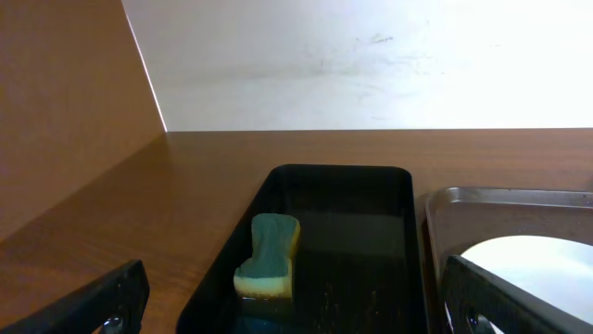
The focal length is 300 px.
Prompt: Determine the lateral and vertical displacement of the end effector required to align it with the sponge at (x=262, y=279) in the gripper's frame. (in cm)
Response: left by 3.1 cm; down by 14.1 cm

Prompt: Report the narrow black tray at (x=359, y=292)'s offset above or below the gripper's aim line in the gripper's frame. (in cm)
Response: down by 15.9 cm

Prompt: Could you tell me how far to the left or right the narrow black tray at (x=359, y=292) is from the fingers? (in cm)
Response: right by 5.9 cm

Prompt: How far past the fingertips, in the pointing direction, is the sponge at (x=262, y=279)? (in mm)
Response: 131 mm

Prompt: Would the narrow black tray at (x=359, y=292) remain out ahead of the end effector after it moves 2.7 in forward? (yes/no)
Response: yes

